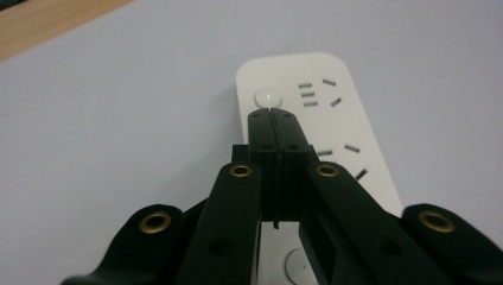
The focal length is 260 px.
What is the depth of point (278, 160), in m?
0.081
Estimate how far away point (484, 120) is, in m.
0.174
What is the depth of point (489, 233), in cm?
14.1
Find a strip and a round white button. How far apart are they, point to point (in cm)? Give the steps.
Strip: pixel (337, 119), depth ≈ 14.0 cm
Round white button: pixel (269, 96), depth ≈ 14.6 cm
Difference across the image ≈ 3.9 cm
Depth difference = 14.6 - 14.0 = 0.6 cm
Total distance = √(difference across the image² + depth difference²) = √(3.9² + 0.6²) = 3.9 cm
